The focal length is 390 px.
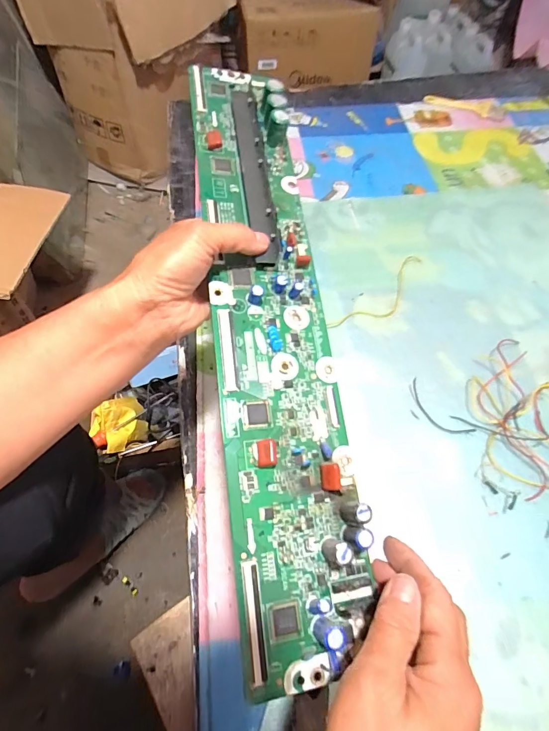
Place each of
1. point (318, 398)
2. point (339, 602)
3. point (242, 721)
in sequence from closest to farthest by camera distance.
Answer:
point (339, 602), point (318, 398), point (242, 721)

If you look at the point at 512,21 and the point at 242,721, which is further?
the point at 512,21

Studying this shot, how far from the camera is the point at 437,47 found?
120.1 cm

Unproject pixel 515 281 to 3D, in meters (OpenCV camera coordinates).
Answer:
(0.361, -0.125, 0.577)

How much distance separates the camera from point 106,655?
0.58m

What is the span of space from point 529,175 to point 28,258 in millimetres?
883

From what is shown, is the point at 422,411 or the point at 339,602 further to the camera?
the point at 422,411

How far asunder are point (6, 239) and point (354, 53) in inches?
39.22

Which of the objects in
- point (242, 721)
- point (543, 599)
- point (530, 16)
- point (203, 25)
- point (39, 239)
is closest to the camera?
point (242, 721)

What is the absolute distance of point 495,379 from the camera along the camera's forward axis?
19.30 inches

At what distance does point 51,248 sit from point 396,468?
2.965 ft

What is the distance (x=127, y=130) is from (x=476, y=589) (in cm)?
119.2

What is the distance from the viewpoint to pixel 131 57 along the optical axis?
0.86 meters

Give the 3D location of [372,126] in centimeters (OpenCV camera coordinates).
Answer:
(20.2, -49.4, 79.7)

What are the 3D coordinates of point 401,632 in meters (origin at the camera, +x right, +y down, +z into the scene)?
(0.064, 0.135, 0.194)

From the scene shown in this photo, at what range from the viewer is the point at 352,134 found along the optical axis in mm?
786

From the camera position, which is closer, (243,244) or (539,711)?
(243,244)

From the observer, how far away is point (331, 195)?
2.257ft

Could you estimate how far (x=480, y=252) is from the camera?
614mm

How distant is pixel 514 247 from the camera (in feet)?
2.03

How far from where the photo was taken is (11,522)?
312mm

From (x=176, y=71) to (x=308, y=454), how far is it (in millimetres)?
1053

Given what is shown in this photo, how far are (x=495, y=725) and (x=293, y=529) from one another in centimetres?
27.6
